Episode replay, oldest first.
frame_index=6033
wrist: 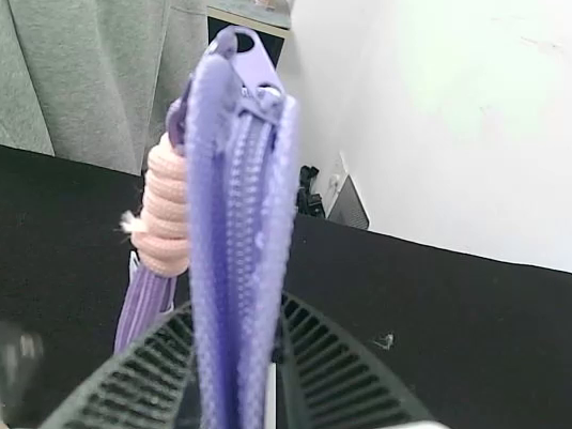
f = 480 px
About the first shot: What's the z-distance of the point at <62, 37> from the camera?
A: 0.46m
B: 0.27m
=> A
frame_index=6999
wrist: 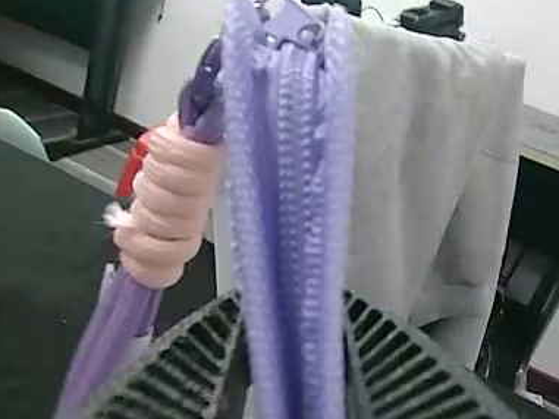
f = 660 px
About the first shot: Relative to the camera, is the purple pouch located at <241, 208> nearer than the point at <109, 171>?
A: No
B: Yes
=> B
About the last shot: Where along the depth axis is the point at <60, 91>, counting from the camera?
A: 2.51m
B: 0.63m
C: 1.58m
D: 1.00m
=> A
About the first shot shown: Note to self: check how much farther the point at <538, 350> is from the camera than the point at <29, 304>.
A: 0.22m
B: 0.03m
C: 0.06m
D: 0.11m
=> D
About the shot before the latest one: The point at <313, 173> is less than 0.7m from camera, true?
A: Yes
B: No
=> B
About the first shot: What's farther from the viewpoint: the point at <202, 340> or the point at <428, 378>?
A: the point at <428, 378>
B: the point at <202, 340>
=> A
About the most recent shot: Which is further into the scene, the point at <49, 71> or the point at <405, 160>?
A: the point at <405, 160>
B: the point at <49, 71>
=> B
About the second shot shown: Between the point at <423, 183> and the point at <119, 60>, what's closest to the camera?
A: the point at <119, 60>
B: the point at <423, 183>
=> B
